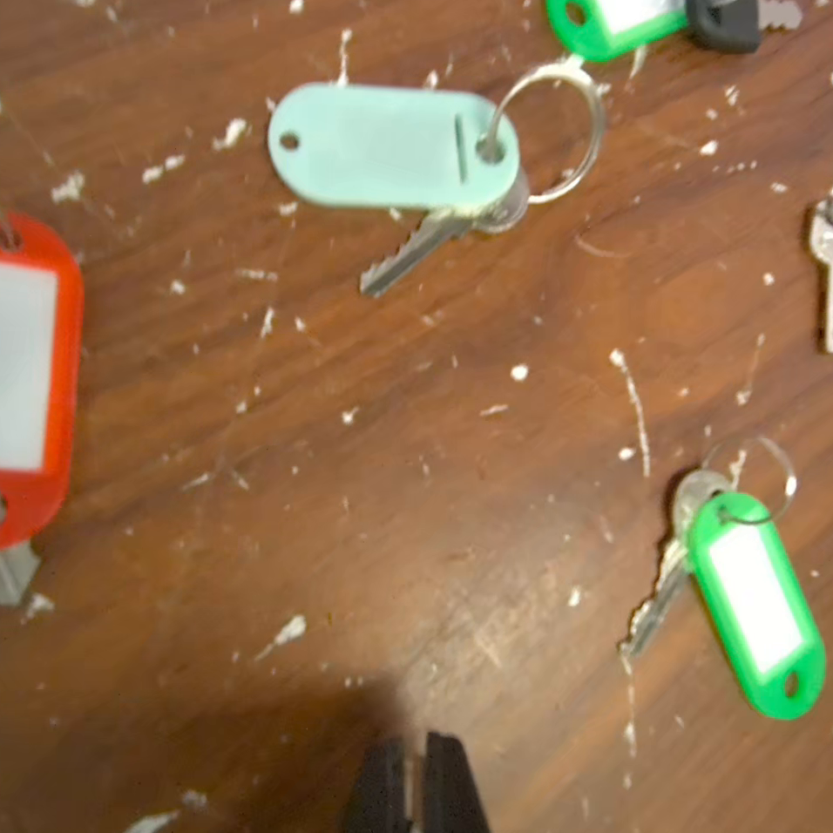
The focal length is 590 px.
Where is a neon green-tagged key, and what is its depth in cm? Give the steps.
Location: (736, 555)
Opposite edges: (710, 500), (802, 714)
Span in pixels = sqrt((802 - 710)^2 + (714 - 500)^2) = 233 px
True span: about 5.0 cm
Depth = focal length * true span / span in pixels = 590 * 5.0 / 233 = 12.7 cm
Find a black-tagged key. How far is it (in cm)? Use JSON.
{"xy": [725, 29], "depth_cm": 14.1}
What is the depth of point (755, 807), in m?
0.13
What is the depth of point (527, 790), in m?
0.11
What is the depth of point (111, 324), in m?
0.10
